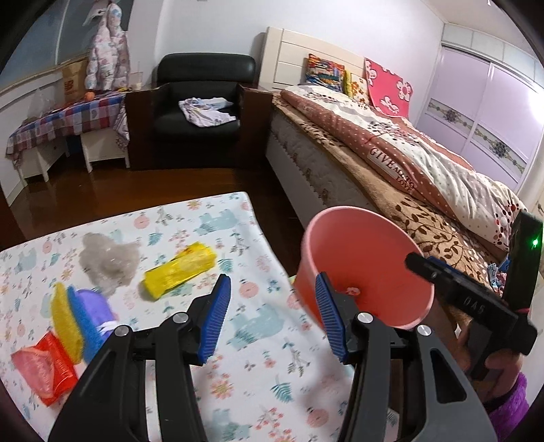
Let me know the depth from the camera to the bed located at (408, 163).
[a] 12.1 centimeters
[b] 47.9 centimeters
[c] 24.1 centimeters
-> [b]
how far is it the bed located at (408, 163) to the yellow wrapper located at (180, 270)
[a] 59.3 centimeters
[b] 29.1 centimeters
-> [a]
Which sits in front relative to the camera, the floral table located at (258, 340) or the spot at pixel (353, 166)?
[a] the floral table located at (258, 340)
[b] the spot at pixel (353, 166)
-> [a]
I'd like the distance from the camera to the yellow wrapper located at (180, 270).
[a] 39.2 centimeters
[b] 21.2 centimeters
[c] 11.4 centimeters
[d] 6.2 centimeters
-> [b]
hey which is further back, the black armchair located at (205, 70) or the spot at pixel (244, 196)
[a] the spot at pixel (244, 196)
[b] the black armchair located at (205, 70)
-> [b]
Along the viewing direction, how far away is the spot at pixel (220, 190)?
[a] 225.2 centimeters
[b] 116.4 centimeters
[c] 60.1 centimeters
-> [b]
